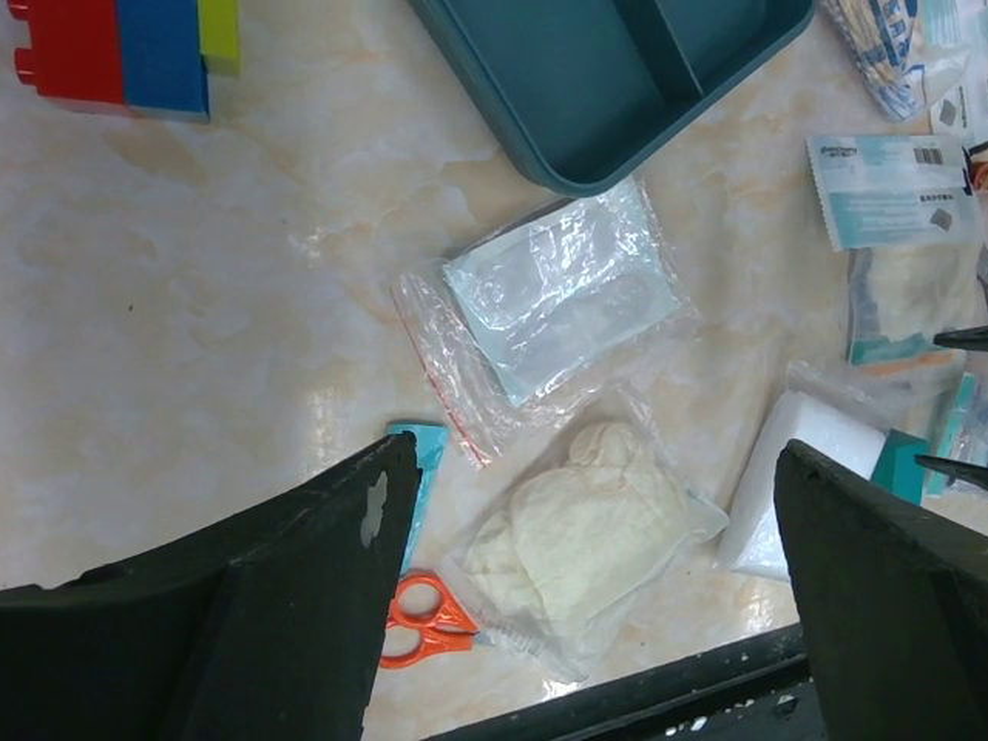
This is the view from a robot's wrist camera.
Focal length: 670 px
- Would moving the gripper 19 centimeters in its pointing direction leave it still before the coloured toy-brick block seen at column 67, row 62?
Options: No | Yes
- No
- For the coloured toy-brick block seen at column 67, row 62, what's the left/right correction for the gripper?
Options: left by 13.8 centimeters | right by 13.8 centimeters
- left by 13.8 centimeters
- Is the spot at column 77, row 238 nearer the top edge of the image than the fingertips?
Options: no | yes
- yes
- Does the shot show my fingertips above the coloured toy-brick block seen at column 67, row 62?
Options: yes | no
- no
